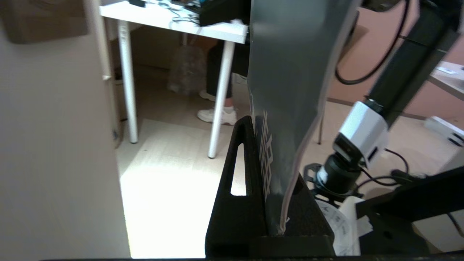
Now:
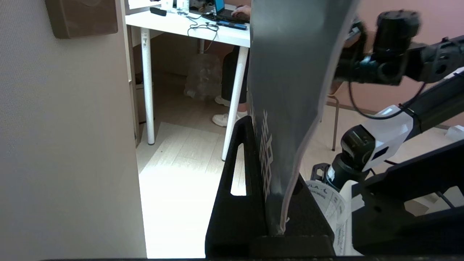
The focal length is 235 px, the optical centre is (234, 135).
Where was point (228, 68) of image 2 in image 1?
[213, 62]
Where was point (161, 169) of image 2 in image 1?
[145, 168]
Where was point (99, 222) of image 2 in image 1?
[78, 242]
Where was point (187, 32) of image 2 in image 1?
[169, 25]
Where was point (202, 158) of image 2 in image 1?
[187, 156]
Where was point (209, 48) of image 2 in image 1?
[192, 41]
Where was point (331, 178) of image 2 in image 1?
[323, 180]
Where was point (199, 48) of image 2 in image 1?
[182, 41]
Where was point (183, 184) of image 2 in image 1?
[169, 184]
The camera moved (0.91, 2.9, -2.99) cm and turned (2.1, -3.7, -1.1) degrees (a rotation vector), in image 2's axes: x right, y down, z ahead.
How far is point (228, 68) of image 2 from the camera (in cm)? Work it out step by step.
In image 1: (213, 62)
Lens distortion: small
Corrected for the turn = (213, 62) rotated by (-2.1, 3.7, 1.1) degrees = (230, 71)
Shift in y = 71 - 68 = 3 px, too small to triangulate
Depth ≈ 141.3 cm
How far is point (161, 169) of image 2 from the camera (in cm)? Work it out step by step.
In image 1: (145, 168)
Lens distortion: small
Corrected for the turn = (145, 168) rotated by (-2.1, 3.7, 1.1) degrees = (161, 174)
Shift in y = 174 - 169 = 5 px, too small to triangulate
Depth ≈ 130.3 cm
